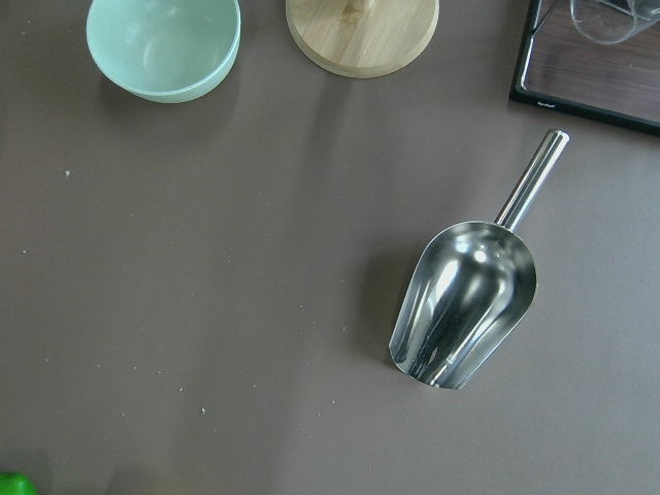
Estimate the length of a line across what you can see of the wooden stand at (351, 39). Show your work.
Real size ≈ 13.1 cm
Endpoints: (294, 39), (429, 39)
Size in pixels = 429 - 294 = 135 px
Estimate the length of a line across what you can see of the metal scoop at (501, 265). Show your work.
Real size ≈ 8.4 cm
Endpoints: (452, 227), (535, 292)
Size in pixels = √((535 - 452)² + (292 - 227)²) = 105 px
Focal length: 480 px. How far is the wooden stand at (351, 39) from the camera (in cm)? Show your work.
Depth = focal length · real size / size in pixels = 480 · 13.1 / 135 = 46.6 cm
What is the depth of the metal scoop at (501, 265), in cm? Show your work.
Depth = focal length · real size / size in pixels = 480 · 8.4 / 105 = 38.4 cm
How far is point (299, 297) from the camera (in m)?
0.430
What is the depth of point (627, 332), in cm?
42.2
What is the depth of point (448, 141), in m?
0.453
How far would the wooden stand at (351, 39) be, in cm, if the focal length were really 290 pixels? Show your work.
Depth = focal length · real size / size in pixels = 290 · 13.1 / 135 = 28.1 cm
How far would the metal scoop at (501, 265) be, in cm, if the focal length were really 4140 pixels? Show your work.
Depth = focal length · real size / size in pixels = 4140 · 8.4 / 105 = 331.2 cm
